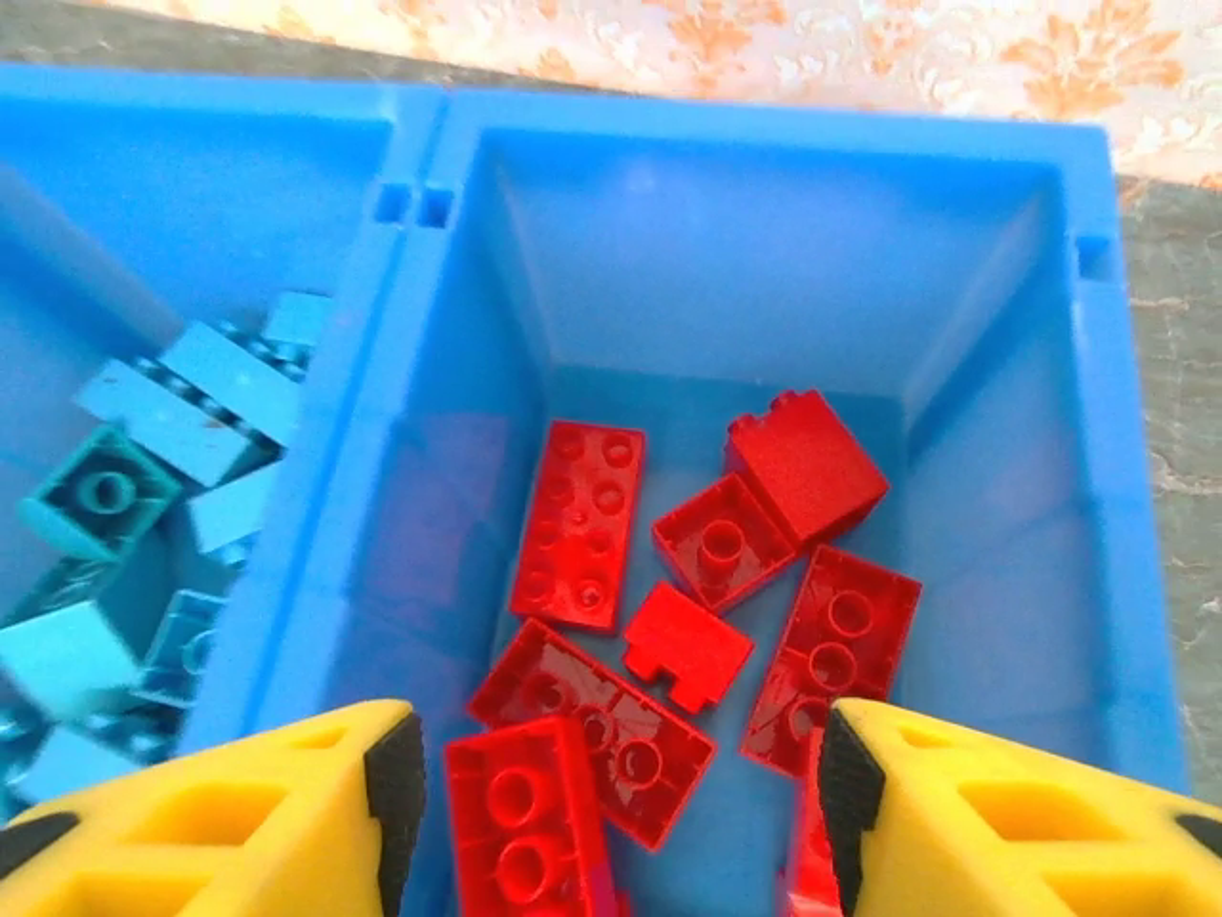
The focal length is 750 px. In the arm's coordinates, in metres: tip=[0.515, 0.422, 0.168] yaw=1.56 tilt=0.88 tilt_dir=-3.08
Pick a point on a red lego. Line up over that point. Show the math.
Red lego: pixel (652, 759)
Going straight down, the gripper lands at: (658, 762)
Gap right in the image ≈ -0.002 m
Gap up in the image ≈ 0.001 m
Image right, in the arm's axes = (cos(yaw), sin(yaw)) = (cos(1.56), sin(1.56)) = (0.011, 1.000)
Image up, in the arm's axes = (-sin(yaw), cos(yaw)) = (-1.000, 0.011)
Move = gap right × image right + gap up × image up = -0.002 × (0.011, 1.000) + 0.001 × (-1.000, 0.011) = (-0.001, -0.002) m
Goal = tip + move = (0.515, 0.422) + (-0.001, -0.002) = (0.514, 0.420) m
Length of the move = √((-0.001)² + (-0.002)²) = 0.002 m
Lined up before moving (within 0.02 m)? 0.002 < 0.02, so yes
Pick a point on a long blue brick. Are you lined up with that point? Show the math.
Long blue brick: pixel (214, 363)
Going straight down, the gripper lands at: (658, 762)
Gap right in the image ≈ -0.145 m
Gap up in the image ≈ 0.122 m
Image right, in the arm's axes = (cos(yaw), sin(yaw)) = (cos(1.56), sin(1.56)) = (0.011, 1.000)
Image up, in the arm's axes = (-sin(yaw), cos(yaw)) = (-1.000, 0.011)
Move = gap right × image right + gap up × image up = -0.145 × (0.011, 1.000) + 0.122 × (-1.000, 0.011) = (-0.124, -0.144) m
Goal = tip + move = (0.515, 0.422) + (-0.124, -0.144) = (0.391, 0.278) m
Length of the move = √((-0.124)² + (-0.144)²) = 0.190 m
Lined up (within 0.02 m)? 0.190 ≥ 0.02, so no
